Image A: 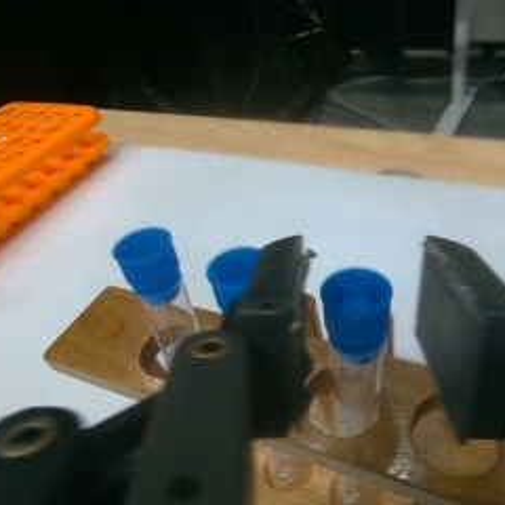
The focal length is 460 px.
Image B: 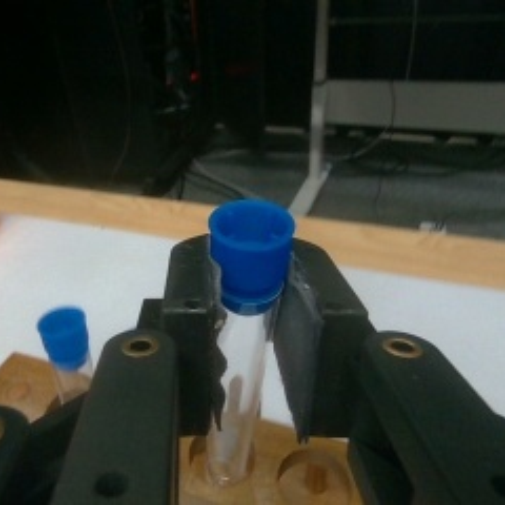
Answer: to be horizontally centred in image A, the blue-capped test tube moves right.
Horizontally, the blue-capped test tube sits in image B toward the left.
